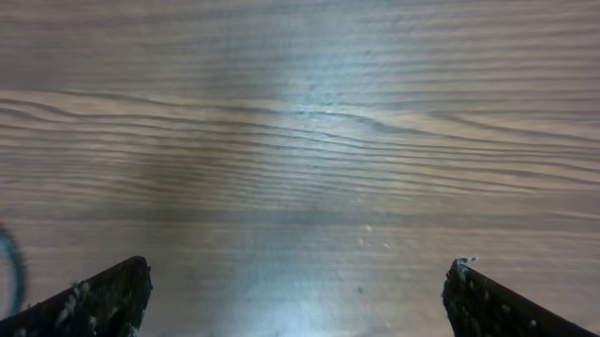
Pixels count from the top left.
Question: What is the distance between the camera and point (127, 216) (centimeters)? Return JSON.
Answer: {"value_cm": 19.7}

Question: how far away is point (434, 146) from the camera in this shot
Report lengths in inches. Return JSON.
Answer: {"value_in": 8.5}

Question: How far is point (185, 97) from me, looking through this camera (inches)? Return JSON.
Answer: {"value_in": 7.5}

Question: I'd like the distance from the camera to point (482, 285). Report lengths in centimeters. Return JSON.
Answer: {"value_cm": 7.8}

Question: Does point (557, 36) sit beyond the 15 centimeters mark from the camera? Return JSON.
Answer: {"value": true}

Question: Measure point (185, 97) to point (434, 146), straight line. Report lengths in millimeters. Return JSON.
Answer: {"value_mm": 172}

